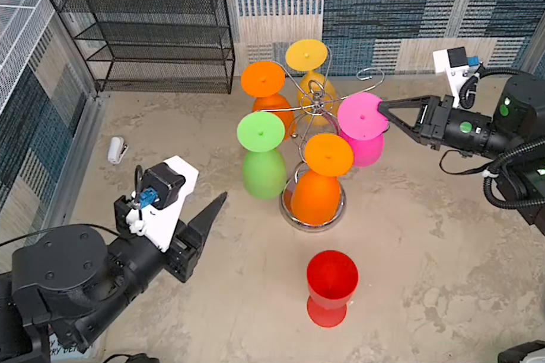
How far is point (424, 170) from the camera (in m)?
1.05
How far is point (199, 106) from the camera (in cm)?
118.4
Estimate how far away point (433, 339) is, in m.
0.82
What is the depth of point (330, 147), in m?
0.69
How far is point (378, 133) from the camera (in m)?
0.68
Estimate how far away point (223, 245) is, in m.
0.94
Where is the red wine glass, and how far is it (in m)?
(332, 280), 0.796 m
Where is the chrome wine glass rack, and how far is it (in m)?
(316, 227), 0.964 m
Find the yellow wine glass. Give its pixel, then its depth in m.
(318, 100), 0.741 m
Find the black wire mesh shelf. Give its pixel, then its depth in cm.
(142, 25), 112.6 cm
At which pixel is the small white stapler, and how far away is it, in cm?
(118, 147), 105.3 cm
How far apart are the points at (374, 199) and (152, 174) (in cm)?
68.7
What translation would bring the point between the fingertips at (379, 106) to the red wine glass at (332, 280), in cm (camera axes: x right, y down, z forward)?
-6.1, 30.3, 11.8
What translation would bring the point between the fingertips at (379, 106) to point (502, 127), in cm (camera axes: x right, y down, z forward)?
13.7, 2.9, -10.1
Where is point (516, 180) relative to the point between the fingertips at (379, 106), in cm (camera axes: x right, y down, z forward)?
14.5, 9.6, -12.3
